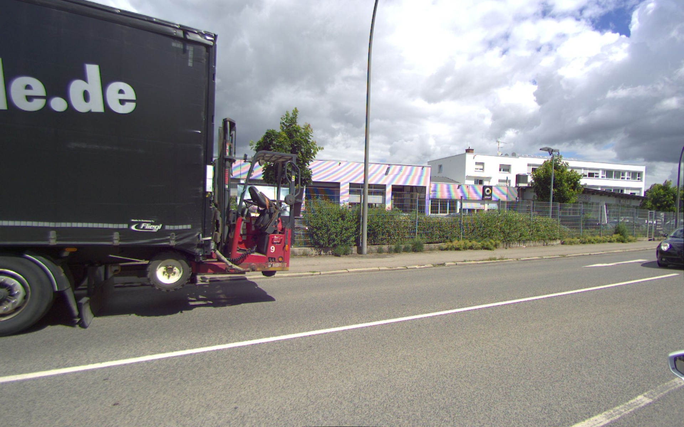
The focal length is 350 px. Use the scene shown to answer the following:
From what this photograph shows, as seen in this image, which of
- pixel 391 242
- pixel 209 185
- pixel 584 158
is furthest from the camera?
pixel 584 158

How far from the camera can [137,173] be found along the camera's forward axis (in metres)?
4.61

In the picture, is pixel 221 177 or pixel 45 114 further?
pixel 221 177

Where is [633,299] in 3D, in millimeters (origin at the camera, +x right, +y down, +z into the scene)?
(5399, 1489, 6556)

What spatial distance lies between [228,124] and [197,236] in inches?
83.5

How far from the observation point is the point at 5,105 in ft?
13.1

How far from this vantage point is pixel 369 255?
37.9 ft

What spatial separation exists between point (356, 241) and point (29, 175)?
9.19 meters

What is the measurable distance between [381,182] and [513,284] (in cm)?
3847

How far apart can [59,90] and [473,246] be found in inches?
557

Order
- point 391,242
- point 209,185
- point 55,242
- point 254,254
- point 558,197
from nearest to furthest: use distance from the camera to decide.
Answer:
point 55,242 → point 209,185 → point 254,254 → point 391,242 → point 558,197

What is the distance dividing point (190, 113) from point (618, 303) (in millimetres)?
7752

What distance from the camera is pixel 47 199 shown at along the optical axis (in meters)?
4.21

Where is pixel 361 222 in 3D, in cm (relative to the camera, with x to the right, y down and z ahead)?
(58, 23, 1194)

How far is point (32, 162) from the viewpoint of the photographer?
13.6ft

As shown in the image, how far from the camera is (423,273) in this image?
9.00 metres

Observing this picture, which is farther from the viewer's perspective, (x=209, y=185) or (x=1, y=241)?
(x=209, y=185)

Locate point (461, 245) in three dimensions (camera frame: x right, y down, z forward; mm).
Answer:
(4858, 1178, 14605)

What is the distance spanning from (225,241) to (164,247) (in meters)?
0.96

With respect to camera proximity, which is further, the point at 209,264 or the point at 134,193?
the point at 209,264

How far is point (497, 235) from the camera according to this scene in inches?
630

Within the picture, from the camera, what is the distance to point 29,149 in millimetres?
4098

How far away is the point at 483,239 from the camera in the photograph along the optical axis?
15155mm
